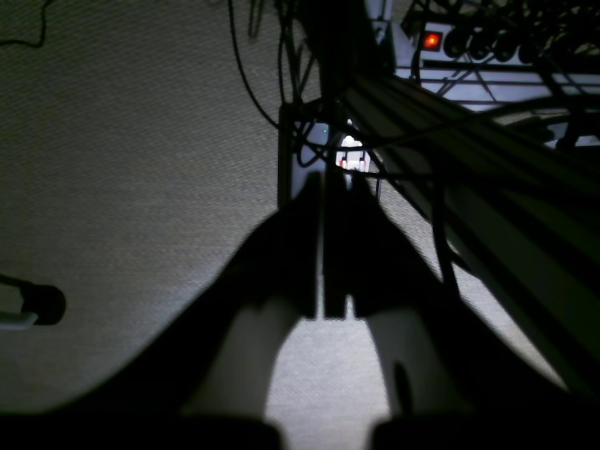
Prompt: Range to pixel (0, 320)? Round it.
Response: 25 inches

Prompt: Depth reading at pixel (125, 237)? Round it.
Response: 27 inches

Prompt: Has pixel (136, 246) got more than 50 inches of space between it and the camera?
Response: Nope

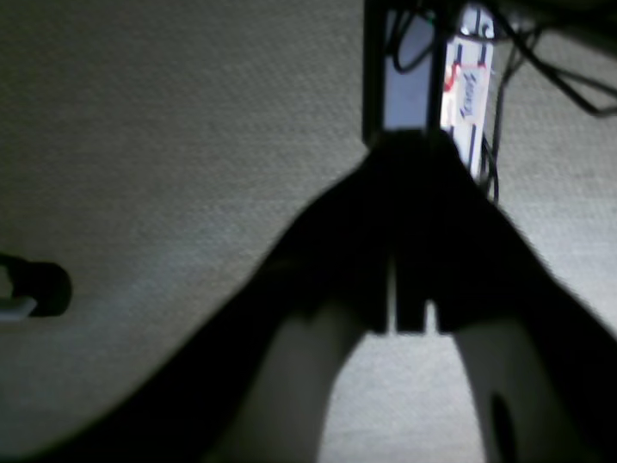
Prompt: Range to pixel (34, 70)? Round it.
Response: 25 inches

Prompt: Depth reading at pixel (126, 97)? Round it.
Response: 26 inches

Prompt: Has pixel (571, 85) got more than 20 inches of space between it and the camera?
Response: Yep

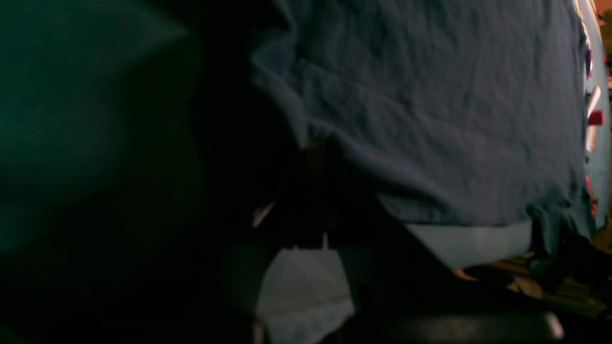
Prompt: Range to pixel (30, 171)? Round it.
Response: 3 inches

Prompt: Depth reading at pixel (318, 305)? Round it.
Response: 5 inches

Prompt: Has pixel (297, 309) got more than 2 inches of space between it and the camera?
Response: Yep

